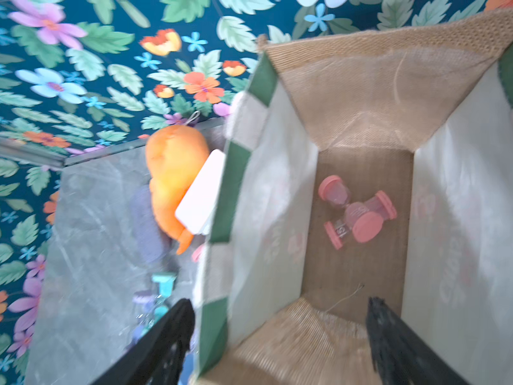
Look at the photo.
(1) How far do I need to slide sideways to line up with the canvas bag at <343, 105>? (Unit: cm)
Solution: right by 7.8 centimetres
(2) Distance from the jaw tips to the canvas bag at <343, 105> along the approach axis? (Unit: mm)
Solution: 198 millimetres
